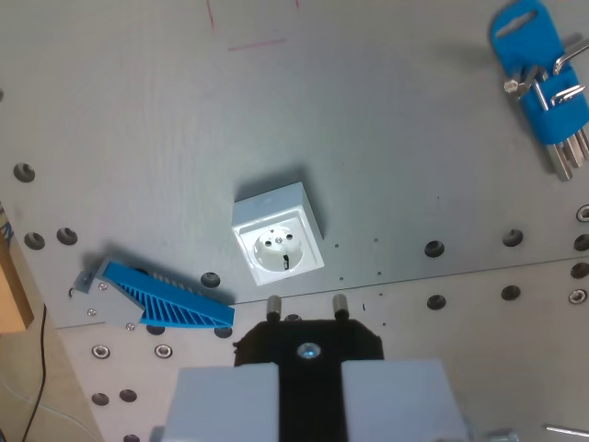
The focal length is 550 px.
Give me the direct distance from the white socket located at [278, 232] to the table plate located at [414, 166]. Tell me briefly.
Straight line: 128 mm.
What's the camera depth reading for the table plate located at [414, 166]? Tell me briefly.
Its depth is about 472 mm.
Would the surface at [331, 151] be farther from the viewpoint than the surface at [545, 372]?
nope
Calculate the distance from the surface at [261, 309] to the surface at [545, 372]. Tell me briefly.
Approximately 305 mm.
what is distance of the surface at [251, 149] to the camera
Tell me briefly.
Estimated at 463 mm.
